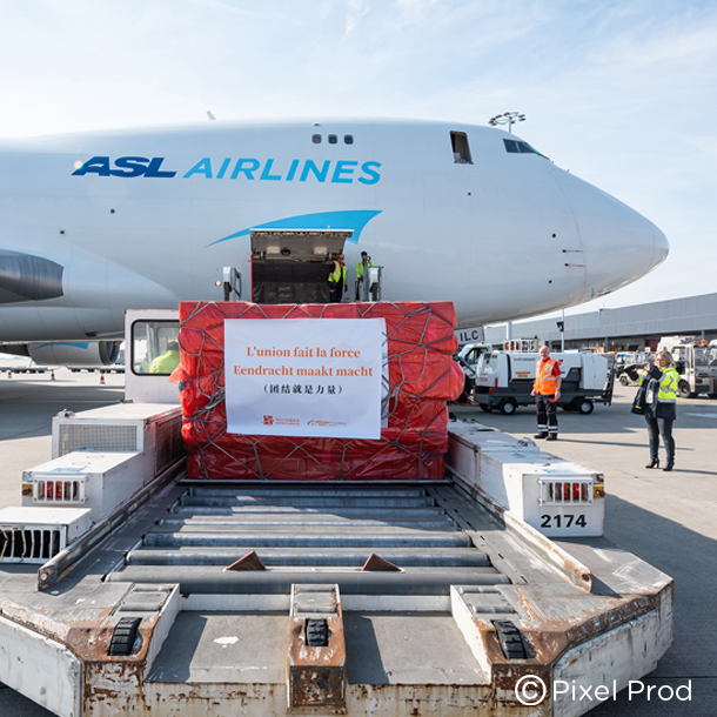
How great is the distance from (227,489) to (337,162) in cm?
899

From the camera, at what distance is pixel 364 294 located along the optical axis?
33.8 ft

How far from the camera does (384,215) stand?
37.2 ft

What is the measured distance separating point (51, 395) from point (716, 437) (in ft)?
67.3

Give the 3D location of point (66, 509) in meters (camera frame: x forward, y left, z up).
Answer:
(3.03, 1.66, -0.86)

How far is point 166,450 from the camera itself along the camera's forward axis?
14.9 feet

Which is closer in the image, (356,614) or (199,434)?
(356,614)

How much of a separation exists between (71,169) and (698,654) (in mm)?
13014

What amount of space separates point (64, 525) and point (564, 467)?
9.67 feet

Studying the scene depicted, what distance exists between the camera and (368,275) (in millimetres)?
10250

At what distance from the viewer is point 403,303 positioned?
441cm

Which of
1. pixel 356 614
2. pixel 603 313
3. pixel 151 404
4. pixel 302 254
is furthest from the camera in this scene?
pixel 603 313

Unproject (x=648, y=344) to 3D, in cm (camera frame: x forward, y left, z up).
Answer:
(5941, -3233, 151)

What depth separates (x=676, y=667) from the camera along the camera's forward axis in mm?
2816

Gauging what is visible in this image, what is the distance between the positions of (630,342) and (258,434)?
65.9m

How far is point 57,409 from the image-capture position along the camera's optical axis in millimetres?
14508

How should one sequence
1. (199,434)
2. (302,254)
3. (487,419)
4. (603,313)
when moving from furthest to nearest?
1. (603,313)
2. (487,419)
3. (302,254)
4. (199,434)

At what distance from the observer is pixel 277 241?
10.3 metres

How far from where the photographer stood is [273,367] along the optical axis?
4.23 meters

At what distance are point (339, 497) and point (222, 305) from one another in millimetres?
1797

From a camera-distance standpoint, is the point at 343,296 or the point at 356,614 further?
the point at 343,296

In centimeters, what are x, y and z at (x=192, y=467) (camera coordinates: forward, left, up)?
(445, 139, -91)

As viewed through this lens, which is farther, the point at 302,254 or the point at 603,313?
the point at 603,313
